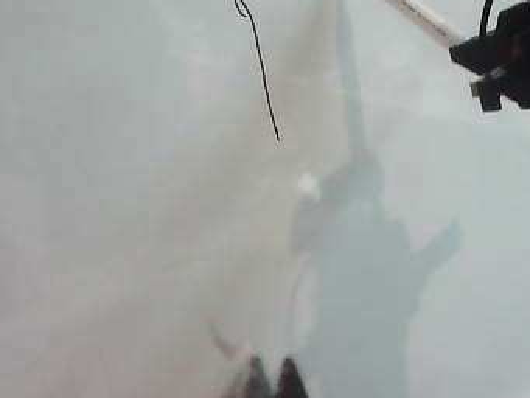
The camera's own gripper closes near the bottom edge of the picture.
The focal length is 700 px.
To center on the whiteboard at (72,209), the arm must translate left.
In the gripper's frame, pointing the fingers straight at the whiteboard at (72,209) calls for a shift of 17.9 cm to the left and 22.7 cm down.
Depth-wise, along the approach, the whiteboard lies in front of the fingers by 33.0 cm.
